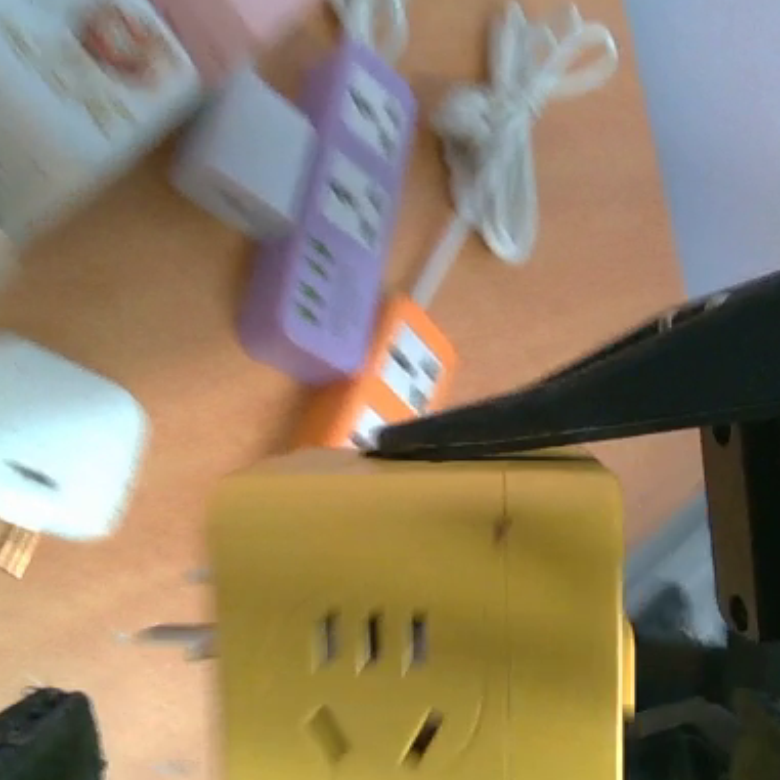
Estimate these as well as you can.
Operator: Assuming grippers parked at each side edge of the image and the closer one picks things up, will the left gripper pick up the white adapter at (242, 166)?
Robot: yes
Operator: Sliding the camera sideways to get the white adapter out of the shot quickest, which way should it move, right or left?
Robot: right
Operator: With image rows numbered from the top starting at zero, is the row number of the white adapter larger than that of the orange power strip at (402, 381)?
Robot: no
